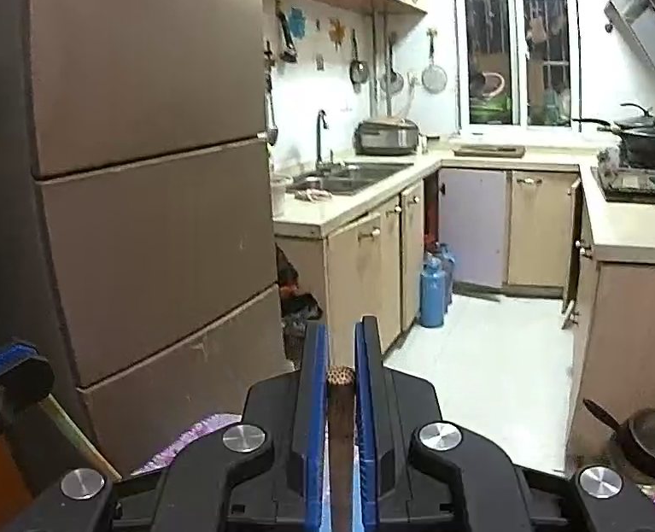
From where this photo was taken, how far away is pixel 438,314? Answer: 2.67m
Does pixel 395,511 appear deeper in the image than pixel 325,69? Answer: no
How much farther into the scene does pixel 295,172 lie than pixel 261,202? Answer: 1.28m
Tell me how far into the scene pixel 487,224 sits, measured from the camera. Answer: 2.81m
